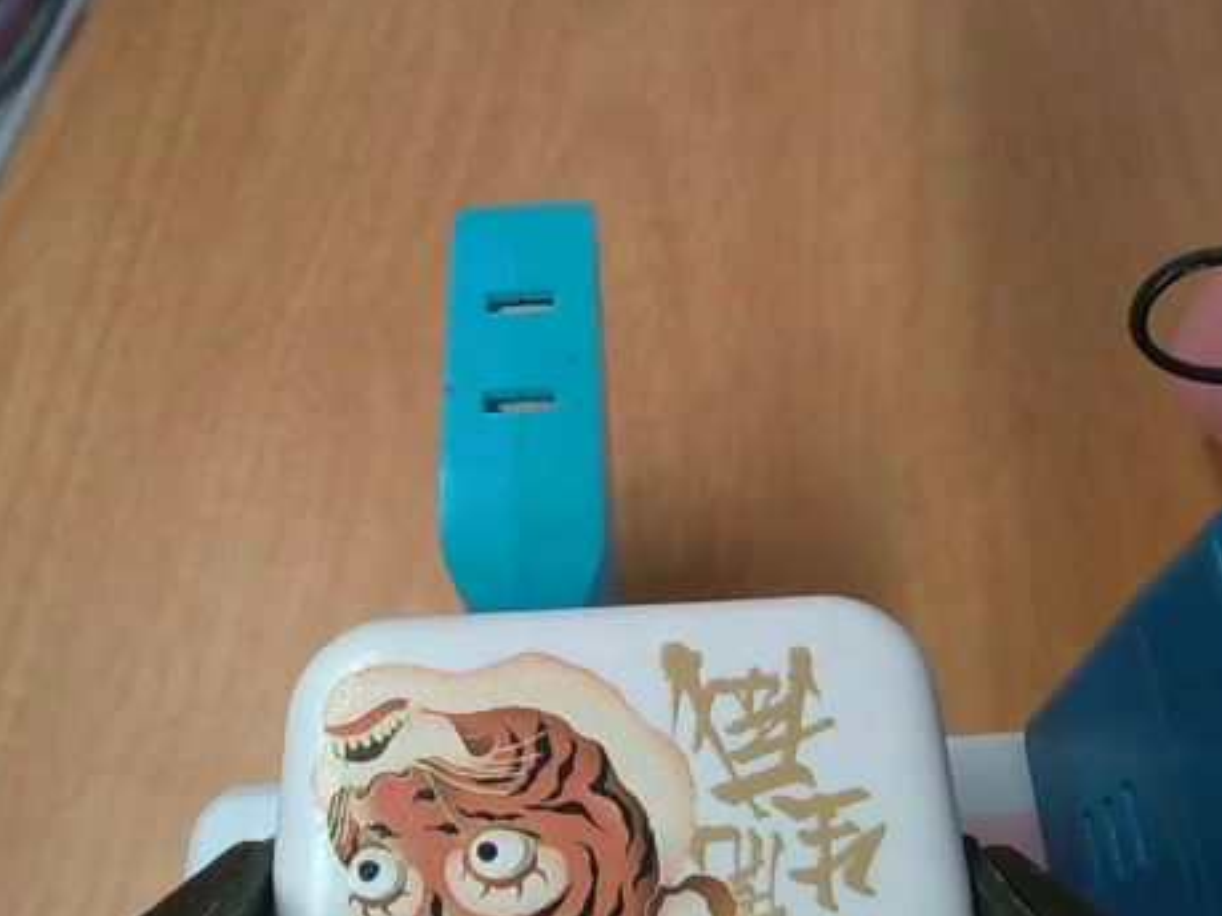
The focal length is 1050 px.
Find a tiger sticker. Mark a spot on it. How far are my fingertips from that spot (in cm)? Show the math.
Where the fingertips would meet: pixel (624, 904), depth ≈ 9.5 cm
Tiger sticker: pixel (509, 840), depth ≈ 8.2 cm
Forward = object depth - fingertip depth = 8.2 - 9.5 = -1.3 cm
Right of the fingertips ≈ -0.9 cm
Down from the fingertips ≈ -1.0 cm
Total distance = sqrt(forward^2 + right^2 + down^2) = sqrt((-1.3)^2 + (-0.9)^2 + (-1.0)^2) = 1.9 cm
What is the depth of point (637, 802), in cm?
8.3
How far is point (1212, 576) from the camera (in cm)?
9.1
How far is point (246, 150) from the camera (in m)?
0.247
